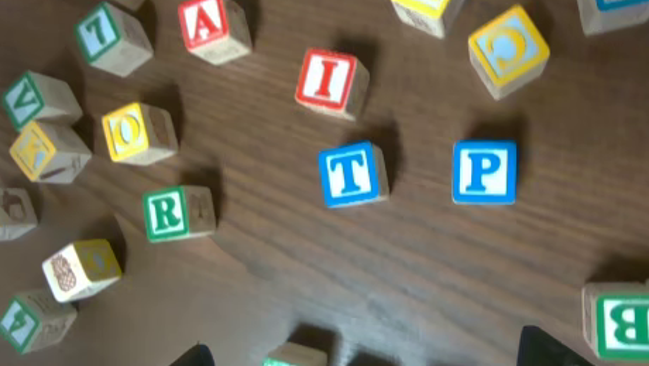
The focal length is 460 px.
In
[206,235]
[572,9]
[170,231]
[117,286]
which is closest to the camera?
[572,9]

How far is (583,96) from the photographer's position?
0.767 ft

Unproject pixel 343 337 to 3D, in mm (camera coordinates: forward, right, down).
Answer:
(270, 12, 92)

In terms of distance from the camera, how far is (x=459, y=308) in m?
0.249

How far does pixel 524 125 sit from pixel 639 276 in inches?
3.83

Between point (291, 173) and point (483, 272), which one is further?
point (291, 173)

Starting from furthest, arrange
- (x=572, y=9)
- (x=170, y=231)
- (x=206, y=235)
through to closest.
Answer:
(x=206, y=235) → (x=170, y=231) → (x=572, y=9)

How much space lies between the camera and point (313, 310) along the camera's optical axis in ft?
0.909

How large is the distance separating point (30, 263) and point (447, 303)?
0.307m

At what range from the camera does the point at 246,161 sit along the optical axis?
0.297 metres

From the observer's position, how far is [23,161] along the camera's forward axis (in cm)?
31.8

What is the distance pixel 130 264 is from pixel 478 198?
0.239 metres

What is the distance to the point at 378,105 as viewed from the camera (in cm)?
27.0

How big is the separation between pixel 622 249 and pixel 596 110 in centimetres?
7.3

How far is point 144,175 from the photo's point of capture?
1.057 feet

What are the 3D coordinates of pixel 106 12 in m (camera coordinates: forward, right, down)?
(0.301, -0.136, -0.107)

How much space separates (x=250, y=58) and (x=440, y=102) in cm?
12.5

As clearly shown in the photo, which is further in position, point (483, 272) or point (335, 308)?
point (335, 308)

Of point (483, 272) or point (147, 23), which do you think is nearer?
point (483, 272)

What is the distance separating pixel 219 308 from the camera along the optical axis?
29.9cm

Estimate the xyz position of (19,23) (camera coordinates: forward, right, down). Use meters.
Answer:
(0.367, -0.230, -0.120)

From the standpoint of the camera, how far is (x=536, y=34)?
0.706ft
